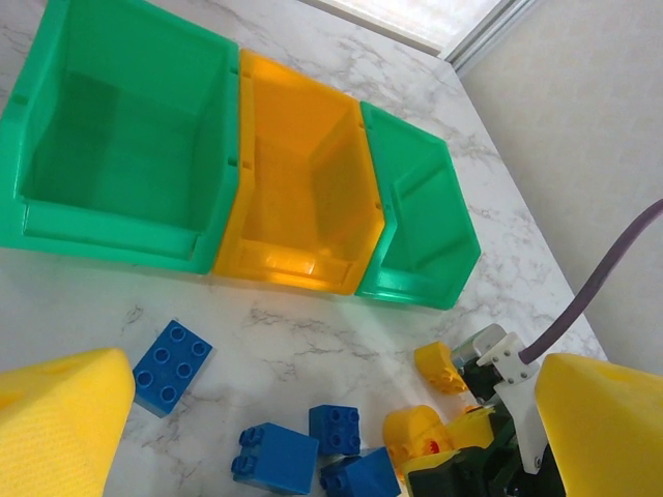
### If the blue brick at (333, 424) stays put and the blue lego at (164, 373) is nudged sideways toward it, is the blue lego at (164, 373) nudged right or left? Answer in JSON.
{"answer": "right"}

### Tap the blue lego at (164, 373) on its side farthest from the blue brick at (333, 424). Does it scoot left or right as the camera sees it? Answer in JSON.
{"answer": "right"}

